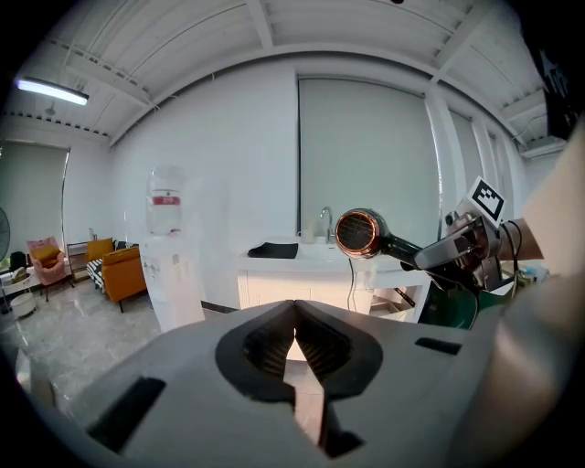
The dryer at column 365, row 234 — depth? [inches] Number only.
6.2
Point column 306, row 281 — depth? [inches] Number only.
22.7
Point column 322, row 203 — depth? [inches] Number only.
44.4
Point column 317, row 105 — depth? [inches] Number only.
41.6
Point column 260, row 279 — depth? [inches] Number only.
23.4
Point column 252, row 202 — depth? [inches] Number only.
41.3
